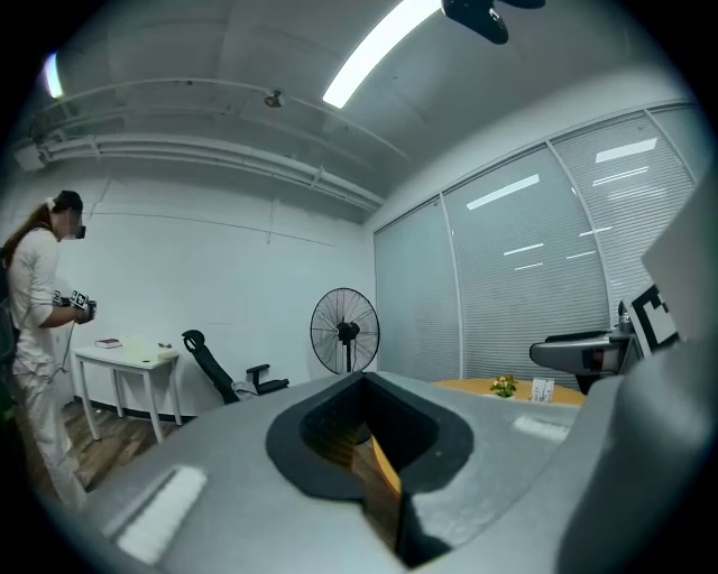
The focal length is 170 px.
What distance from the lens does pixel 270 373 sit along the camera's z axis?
1485 millimetres

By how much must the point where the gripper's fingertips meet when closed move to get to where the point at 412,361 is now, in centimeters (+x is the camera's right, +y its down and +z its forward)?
(49.0, 66.5, 145.7)

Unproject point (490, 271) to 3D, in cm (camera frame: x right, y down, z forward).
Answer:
(94.9, -12.9, 107.0)

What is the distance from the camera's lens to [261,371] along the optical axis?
4.735ft

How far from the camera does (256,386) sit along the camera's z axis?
4.383ft

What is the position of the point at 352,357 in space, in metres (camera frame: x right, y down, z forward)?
(-0.081, 0.607, 1.449)

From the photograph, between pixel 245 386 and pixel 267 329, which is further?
pixel 267 329

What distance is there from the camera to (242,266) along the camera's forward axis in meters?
1.496

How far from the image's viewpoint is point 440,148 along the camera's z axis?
137.4 centimetres

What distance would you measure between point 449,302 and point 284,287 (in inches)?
63.38

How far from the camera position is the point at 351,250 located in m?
2.257

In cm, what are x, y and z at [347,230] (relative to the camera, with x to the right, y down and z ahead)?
(-20.5, -82.2, 227.8)

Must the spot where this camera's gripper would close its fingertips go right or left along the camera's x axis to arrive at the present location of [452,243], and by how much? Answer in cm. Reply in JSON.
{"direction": "right", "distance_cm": 76.8}

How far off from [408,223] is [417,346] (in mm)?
1286

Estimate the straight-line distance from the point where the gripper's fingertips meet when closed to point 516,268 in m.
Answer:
1.338

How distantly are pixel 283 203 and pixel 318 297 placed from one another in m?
1.228

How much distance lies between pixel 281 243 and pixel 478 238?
75.47 inches

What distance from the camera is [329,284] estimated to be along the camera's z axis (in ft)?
6.578

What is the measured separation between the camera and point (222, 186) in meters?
1.410

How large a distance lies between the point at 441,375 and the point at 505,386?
913 millimetres

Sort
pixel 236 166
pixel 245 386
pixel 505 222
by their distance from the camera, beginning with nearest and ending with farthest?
pixel 505 222
pixel 245 386
pixel 236 166

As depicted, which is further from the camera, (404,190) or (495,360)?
(404,190)

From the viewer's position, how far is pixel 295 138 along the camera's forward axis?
1668mm

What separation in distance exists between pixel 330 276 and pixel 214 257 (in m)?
1.273

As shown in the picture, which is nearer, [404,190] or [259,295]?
[259,295]

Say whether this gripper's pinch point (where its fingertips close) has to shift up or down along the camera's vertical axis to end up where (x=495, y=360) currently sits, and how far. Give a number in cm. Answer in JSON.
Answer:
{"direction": "down", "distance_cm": 45.9}

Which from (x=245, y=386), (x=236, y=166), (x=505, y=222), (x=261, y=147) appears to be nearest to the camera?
(x=505, y=222)
